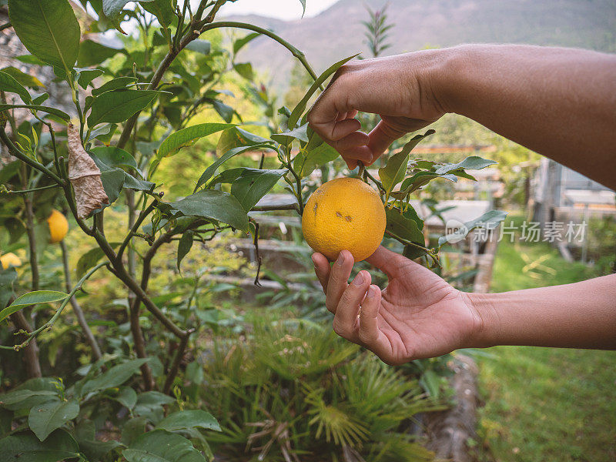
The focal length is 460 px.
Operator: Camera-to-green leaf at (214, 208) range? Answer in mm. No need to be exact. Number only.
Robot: 381
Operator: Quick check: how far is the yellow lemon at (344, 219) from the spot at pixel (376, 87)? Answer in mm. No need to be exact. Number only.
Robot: 121
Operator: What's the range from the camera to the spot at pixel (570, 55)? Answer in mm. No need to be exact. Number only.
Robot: 379
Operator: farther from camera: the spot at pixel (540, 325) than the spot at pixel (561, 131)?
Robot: Yes
